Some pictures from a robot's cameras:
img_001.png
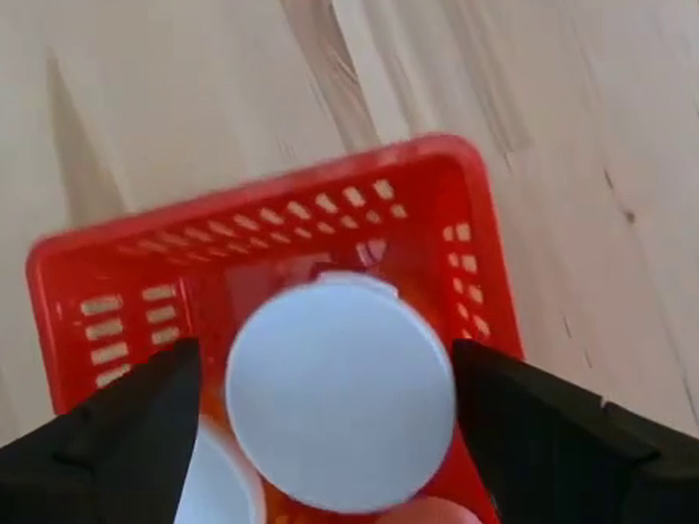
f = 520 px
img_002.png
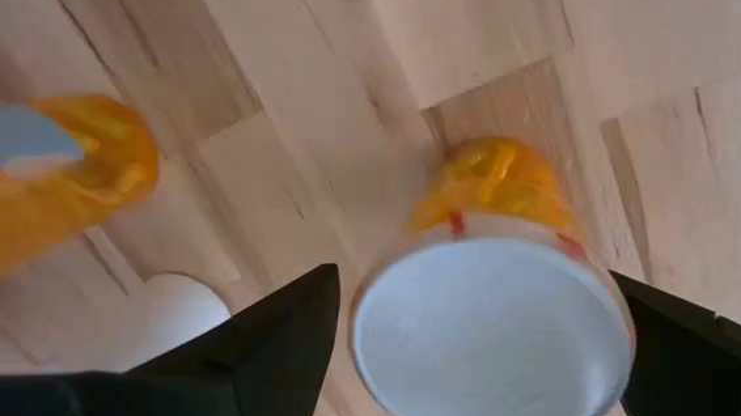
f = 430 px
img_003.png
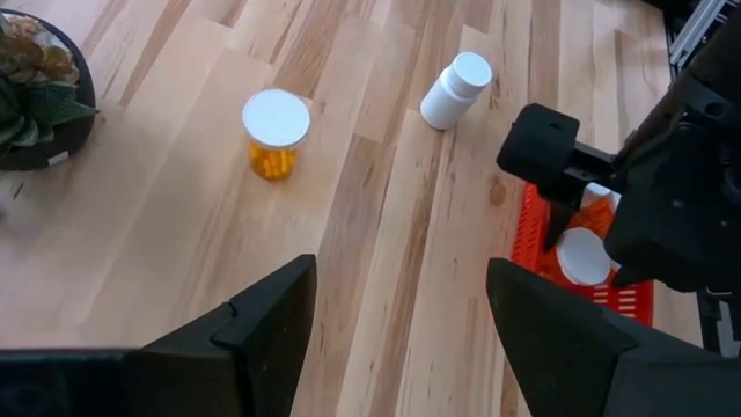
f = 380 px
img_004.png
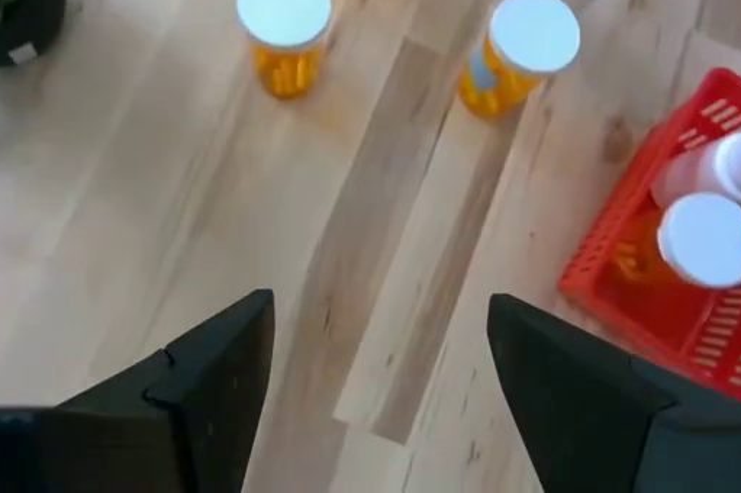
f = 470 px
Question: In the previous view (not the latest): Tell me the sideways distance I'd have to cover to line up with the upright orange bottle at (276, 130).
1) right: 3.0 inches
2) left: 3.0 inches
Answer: 2

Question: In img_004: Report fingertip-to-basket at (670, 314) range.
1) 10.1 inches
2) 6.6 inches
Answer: 1

